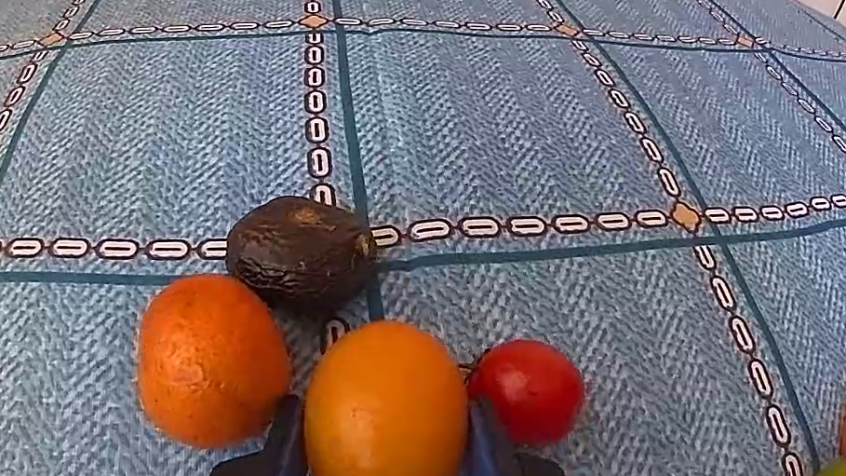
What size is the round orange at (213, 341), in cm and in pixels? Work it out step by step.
Physical span ≈ 3.7 cm
Endpoints: (213, 275), (213, 448)
Span in the image = 448 − 275 = 173 px
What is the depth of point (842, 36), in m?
0.305
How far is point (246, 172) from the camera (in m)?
0.179
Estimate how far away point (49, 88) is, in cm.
19.8
